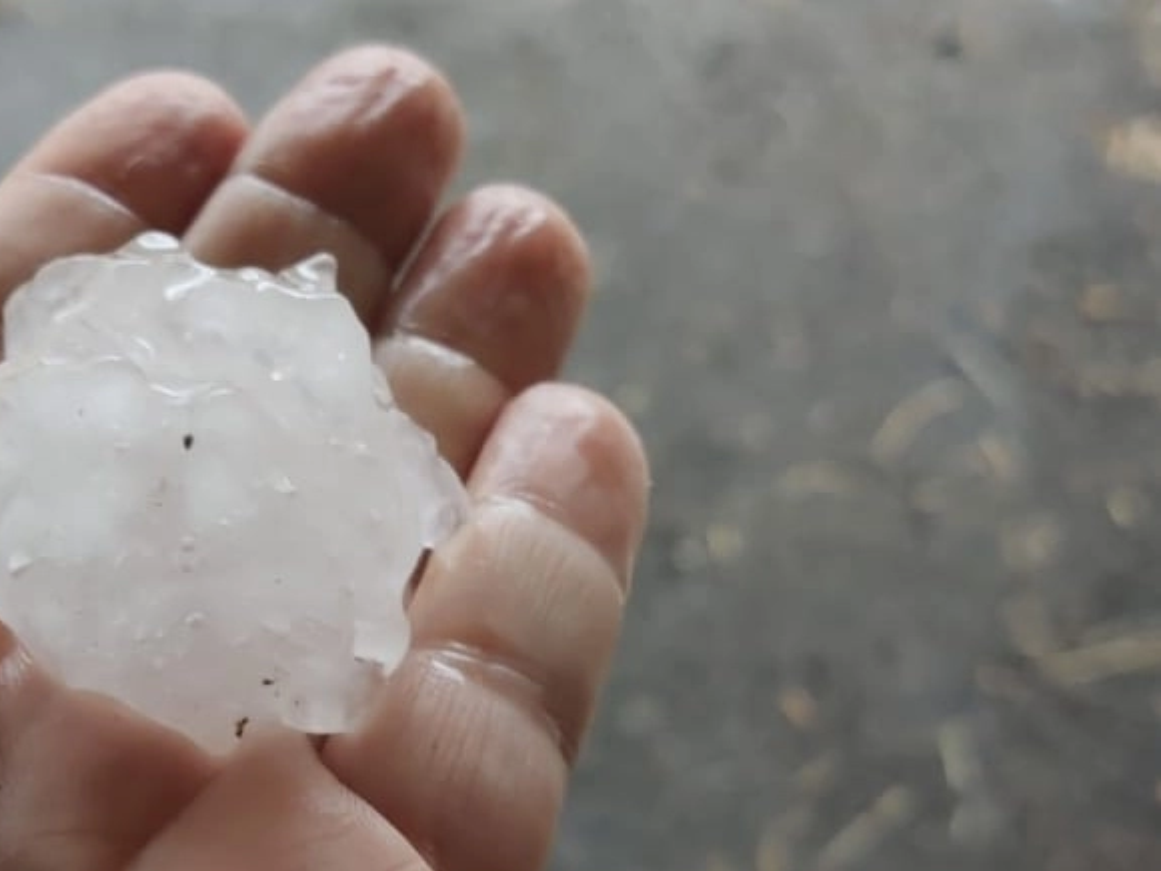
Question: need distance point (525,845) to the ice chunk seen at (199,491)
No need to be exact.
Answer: 4cm

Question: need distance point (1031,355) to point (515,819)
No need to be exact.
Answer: 13cm

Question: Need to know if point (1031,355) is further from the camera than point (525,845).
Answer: Yes

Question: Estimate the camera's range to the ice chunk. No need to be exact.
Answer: 22cm

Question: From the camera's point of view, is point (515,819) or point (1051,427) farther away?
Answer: Point (1051,427)

